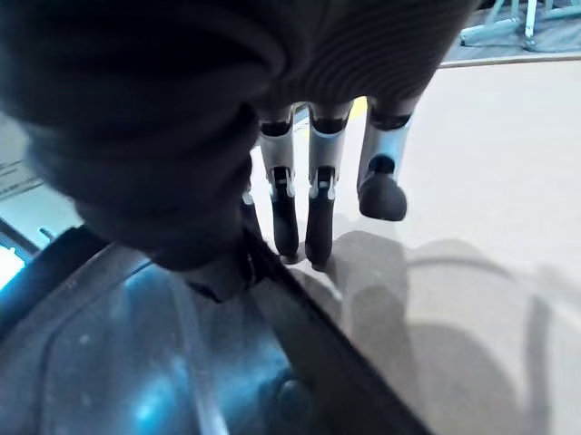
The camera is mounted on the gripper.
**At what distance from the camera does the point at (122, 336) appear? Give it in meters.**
It's roughly 0.146 meters from the lens.

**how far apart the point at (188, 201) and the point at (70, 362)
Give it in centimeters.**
The distance is about 14.2 centimeters.

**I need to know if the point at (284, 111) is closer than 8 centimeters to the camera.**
No

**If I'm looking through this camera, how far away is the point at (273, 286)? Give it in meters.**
The depth is 0.115 meters.

